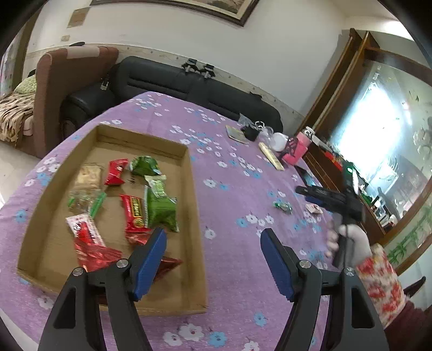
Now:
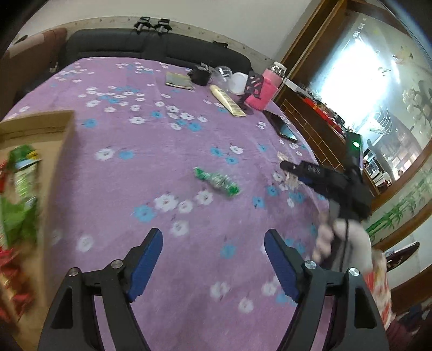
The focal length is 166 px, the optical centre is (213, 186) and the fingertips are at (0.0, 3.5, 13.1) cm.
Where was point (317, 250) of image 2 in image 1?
[329, 248]
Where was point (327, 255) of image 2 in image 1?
[336, 250]
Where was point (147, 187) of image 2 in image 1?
[240, 208]
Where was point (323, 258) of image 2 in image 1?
[334, 252]
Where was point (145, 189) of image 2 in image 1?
[240, 209]
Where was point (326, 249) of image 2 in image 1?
[335, 246]
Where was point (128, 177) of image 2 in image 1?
[228, 200]
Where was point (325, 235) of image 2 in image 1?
[333, 237]
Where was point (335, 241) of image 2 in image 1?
[340, 239]
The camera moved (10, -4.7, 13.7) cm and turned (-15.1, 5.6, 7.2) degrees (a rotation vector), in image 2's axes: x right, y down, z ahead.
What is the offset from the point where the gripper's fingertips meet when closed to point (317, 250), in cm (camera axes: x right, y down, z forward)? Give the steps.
Same point in image 1: (329, 248)
Lens distortion: too large to triangulate
Depth by eye ≈ 18.6 cm
Right of the camera ≈ 14.7 cm
Down from the camera ≈ 9.1 cm
Offset = (right, down, depth) - fingertips = (14.7, 9.1, 18.6) - (0.0, 3.5, 13.1) = (14.7, 5.6, 5.5) cm
Between the fingers? no
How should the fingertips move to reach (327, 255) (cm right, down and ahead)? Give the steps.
Same point in image 1: (336, 250)
Lens distortion: too large to triangulate
Depth by eye ≈ 17.0 cm
Right of the camera ≈ 15.4 cm
Down from the camera ≈ 9.3 cm
Offset = (right, down, depth) - fingertips = (15.4, 9.3, 17.0) - (0.0, 3.5, 13.1) = (15.4, 5.8, 3.9) cm
Between the fingers? no
